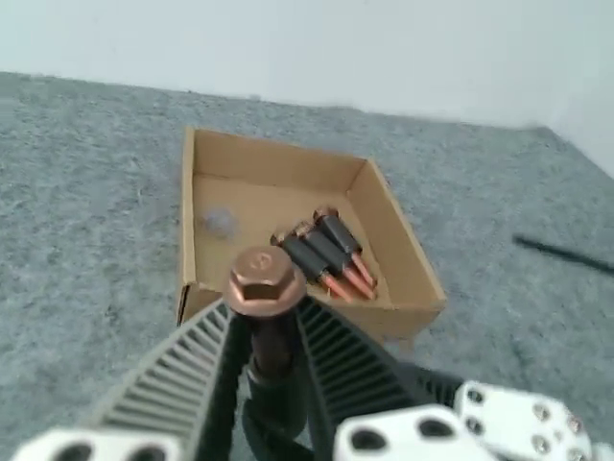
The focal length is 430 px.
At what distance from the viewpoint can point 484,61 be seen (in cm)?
61.8

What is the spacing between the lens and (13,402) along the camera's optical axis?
0.22 meters

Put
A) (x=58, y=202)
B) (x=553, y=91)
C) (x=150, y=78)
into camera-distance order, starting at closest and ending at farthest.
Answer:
(x=58, y=202) < (x=150, y=78) < (x=553, y=91)

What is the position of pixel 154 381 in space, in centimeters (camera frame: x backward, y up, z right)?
(-8.6, -2.9, -3.0)

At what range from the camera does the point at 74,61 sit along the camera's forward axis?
0.45 metres

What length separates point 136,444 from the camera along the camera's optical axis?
7.0 cm

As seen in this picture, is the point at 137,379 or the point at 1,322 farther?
the point at 1,322

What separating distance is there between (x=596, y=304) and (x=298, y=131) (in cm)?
33.9

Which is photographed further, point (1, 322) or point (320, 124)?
point (320, 124)

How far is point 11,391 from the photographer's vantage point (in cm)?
22.2

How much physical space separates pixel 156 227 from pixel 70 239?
0.188 ft

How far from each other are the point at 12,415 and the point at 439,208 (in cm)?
38.4

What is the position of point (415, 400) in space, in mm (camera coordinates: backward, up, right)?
(-79, -30, 20)

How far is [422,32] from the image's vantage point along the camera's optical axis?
0.55m

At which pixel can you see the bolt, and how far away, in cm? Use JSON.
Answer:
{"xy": [266, 279], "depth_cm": 11.0}

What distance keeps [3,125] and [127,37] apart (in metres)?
0.16

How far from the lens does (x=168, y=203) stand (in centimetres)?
34.7

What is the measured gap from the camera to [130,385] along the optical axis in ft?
0.28
